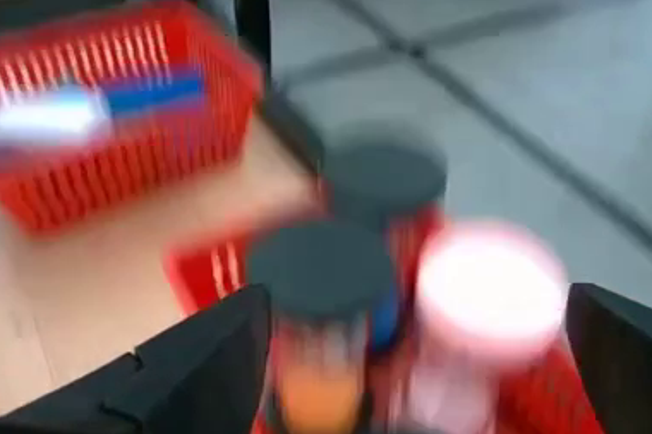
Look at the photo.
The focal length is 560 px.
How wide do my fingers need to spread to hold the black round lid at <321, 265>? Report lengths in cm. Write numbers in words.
Four centimetres.
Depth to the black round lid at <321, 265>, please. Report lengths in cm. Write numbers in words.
Sixteen centimetres.
